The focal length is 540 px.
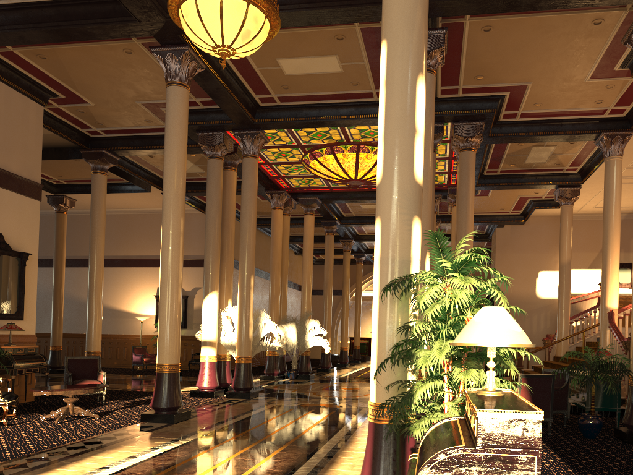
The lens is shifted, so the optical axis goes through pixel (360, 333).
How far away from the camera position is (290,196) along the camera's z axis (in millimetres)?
17154

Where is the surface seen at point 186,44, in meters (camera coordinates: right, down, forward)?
(-2.74, -4.48, 8.33)

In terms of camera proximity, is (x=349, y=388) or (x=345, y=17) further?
(x=349, y=388)

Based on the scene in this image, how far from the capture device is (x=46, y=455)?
606 cm

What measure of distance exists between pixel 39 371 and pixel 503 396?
10053 millimetres

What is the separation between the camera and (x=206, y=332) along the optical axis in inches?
473

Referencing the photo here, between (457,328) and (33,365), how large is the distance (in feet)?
30.8

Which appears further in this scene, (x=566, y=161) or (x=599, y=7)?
(x=566, y=161)

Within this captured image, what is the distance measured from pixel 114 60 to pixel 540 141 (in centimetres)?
888

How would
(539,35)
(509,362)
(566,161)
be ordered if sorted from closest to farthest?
(509,362) < (539,35) < (566,161)

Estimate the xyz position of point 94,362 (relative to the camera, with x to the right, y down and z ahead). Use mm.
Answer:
(-5294, 590, 10771)

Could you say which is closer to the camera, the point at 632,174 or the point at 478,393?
the point at 478,393

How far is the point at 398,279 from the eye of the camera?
371 centimetres

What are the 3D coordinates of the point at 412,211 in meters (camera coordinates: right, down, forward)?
(0.37, -0.88, 3.91)

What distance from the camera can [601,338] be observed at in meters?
11.7

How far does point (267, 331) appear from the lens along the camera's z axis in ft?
40.9

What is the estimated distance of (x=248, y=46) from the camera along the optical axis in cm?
580

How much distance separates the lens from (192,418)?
8920 mm

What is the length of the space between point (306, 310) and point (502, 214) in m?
8.63

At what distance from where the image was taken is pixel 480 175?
15592mm

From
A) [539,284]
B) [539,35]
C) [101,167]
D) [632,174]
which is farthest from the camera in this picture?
[539,284]

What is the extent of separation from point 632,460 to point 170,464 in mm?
5298

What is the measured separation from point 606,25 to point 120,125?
1022cm
